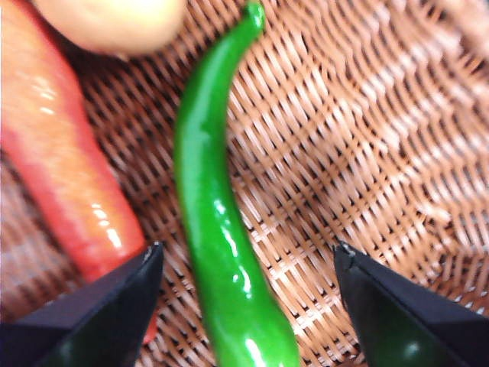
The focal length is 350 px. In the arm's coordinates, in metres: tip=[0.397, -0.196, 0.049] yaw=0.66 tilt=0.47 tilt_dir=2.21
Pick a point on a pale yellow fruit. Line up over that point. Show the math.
Pale yellow fruit: at (115, 18)
Spot straight below the gripper: (249, 252)
Error right in the picture ≈ -0.049 m
Error up in the picture ≈ 0.086 m
Picture right, in the arm's axes = (cos(yaw), sin(yaw)) = (cos(0.66), sin(0.66)) = (0.790, 0.613)
Picture up, in the arm's axes = (-sin(yaw), cos(yaw)) = (-0.613, 0.790)
Move = error right × picture right + error up × picture up = -0.049 × (0.790, 0.613) + 0.086 × (-0.613, 0.790) = (-0.091, 0.038) m
Goal = tip + move = (0.397, -0.196) + (-0.091, 0.038) = (0.306, -0.158) m
Length of the move = √((-0.091)² + 0.038²) = 0.099 m
Lined up before the move (within 0.02 m)? 0.099 ≥ 0.02, so no
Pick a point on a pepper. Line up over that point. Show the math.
Pepper: at (210, 207)
Spot straight below the gripper: (249, 252)
Error right in the picture ≈ -0.016 m
Error up in the picture ≈ 0.019 m
Picture right, in the arm's axes = (cos(yaw), sin(yaw)) = (cos(0.66), sin(0.66)) = (0.790, 0.613)
Picture up, in the arm's axes = (-sin(yaw), cos(yaw)) = (-0.613, 0.790)
Move = error right × picture right + error up × picture up = -0.016 × (0.790, 0.613) + 0.019 × (-0.613, 0.790) = (-0.024, 0.005) m
Goal = tip + move = (0.397, -0.196) + (-0.024, 0.005) = (0.373, -0.191) m
Length of the move = √((-0.024)² + 0.005²) = 0.025 m
Lined up before the move (within 0.02 m)? 0.025 ≥ 0.02, so no
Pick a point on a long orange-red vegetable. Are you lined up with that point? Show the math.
Long orange-red vegetable: at (62, 153)
Spot straight below the gripper: (249, 252)
Error right in the picture ≈ -0.071 m
Error up in the picture ≈ 0.039 m
Picture right, in the arm's axes = (cos(yaw), sin(yaw)) = (cos(0.66), sin(0.66)) = (0.790, 0.613)
Picture up, in the arm's axes = (-sin(yaw), cos(yaw)) = (-0.613, 0.790)
Move = error right × picture right + error up × picture up = -0.071 × (0.790, 0.613) + 0.039 × (-0.613, 0.790) = (-0.080, -0.013) m
Goal = tip + move = (0.397, -0.196) + (-0.080, -0.013) = (0.317, -0.209) m
Length of the move = √((-0.080)² + (-0.013)²) = 0.081 m
Lined up (within 0.02 m)? 0.081 ≥ 0.02, so no
